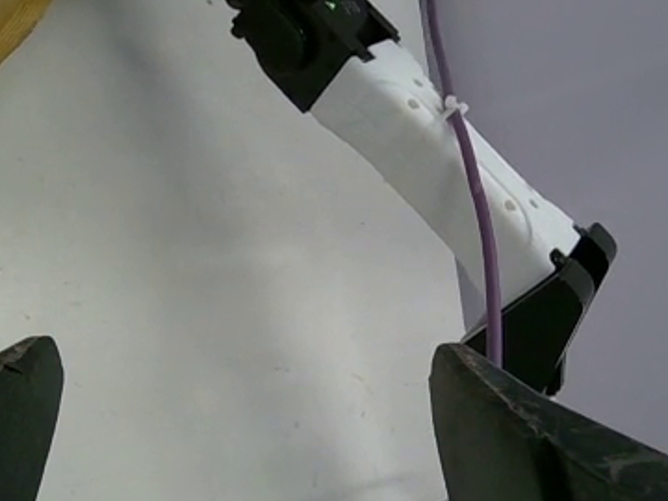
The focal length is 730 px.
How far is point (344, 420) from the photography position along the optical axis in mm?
679

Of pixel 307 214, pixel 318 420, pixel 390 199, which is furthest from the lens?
pixel 390 199

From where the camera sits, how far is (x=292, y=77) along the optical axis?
466mm

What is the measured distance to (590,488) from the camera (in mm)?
77

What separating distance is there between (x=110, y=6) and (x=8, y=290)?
0.788 feet

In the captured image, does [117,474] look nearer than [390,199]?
Yes

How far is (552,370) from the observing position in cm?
45.2

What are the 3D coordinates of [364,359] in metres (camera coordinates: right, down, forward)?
(0.029, 0.107, 0.722)

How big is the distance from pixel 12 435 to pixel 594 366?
0.834 m

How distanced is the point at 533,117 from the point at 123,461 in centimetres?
66.7

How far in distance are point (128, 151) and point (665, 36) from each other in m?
0.624

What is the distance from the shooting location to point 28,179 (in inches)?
18.27

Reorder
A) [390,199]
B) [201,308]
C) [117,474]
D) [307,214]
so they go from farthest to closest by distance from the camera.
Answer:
[390,199] → [307,214] → [201,308] → [117,474]

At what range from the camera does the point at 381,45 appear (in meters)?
0.472

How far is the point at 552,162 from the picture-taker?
91.2cm

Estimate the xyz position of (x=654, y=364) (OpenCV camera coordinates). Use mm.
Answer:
(351, 126, 829)

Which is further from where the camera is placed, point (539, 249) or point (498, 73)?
point (498, 73)

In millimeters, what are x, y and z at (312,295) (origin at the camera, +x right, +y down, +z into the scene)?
(-21, 43, 678)

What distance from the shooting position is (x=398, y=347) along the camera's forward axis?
0.775 m

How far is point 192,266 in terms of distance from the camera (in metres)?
0.565

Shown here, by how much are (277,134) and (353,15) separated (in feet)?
0.733

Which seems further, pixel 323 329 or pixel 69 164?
pixel 323 329
